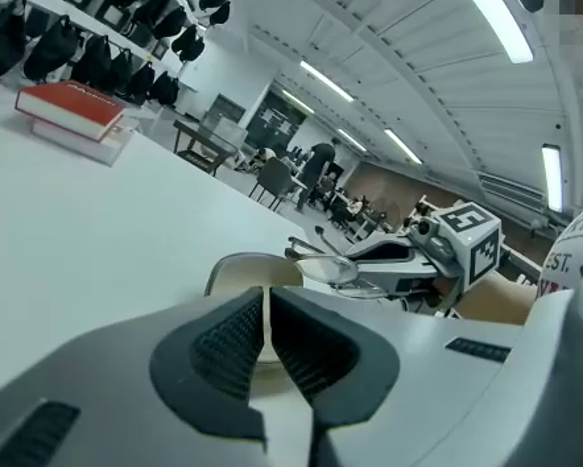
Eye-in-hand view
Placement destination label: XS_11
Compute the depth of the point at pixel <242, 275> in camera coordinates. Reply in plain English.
Depth: 0.8 ft.

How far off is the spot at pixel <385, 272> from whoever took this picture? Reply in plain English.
Its depth is about 0.7 ft.

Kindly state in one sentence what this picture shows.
The picture shows a gripper's view over a white table in a busy indoor workspace, with books, metal utensils and a marker-covered device in sight.

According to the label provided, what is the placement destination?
XS_11

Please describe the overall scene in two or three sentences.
The view looks across a white tabletop in a large indoor workspace, with dark gripper fingers in the foreground and a red book resting on a lighter one at the left. On the right is a white device bearing black-and-white square markers, with spoon-like metal utensils near it. Chairs, desks and people are visible in the background beneath a ceiling with long, bright lights.

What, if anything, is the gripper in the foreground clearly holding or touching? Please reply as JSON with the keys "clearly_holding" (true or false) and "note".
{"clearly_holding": false, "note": "A pale, rounded object is just beyond the fingertips, but it is not clear that the gripper is touching it."}

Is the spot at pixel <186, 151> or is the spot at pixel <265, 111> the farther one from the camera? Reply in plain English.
The farther one is the spot at pixel <265, 111>.

